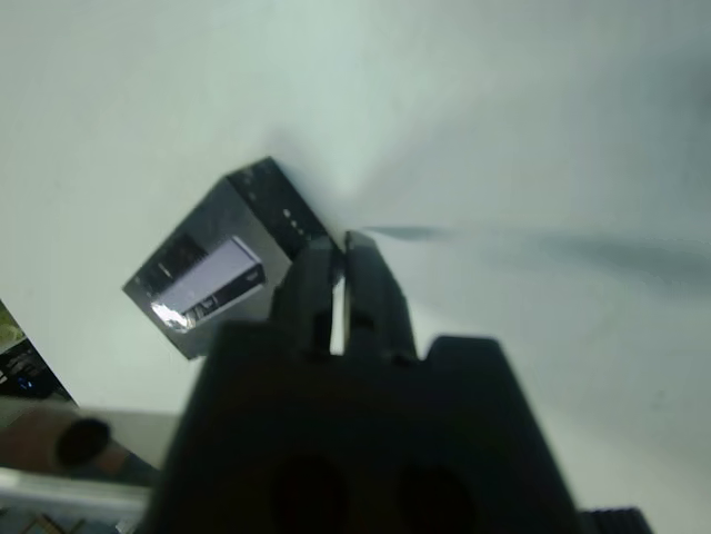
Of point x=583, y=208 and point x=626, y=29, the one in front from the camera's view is point x=626, y=29.
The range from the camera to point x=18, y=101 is 17.4 cm.
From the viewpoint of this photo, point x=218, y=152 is 13.4 cm away.
